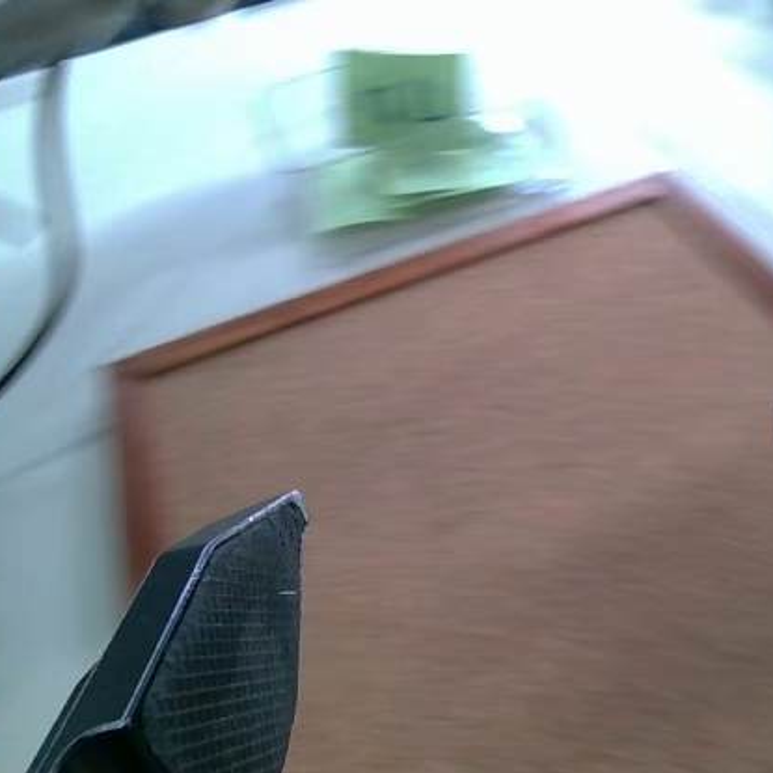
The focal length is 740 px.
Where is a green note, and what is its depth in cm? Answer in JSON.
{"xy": [399, 94], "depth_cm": 40.0}
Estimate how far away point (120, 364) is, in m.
0.34
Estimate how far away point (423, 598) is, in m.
0.25
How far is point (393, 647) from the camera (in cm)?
23.8
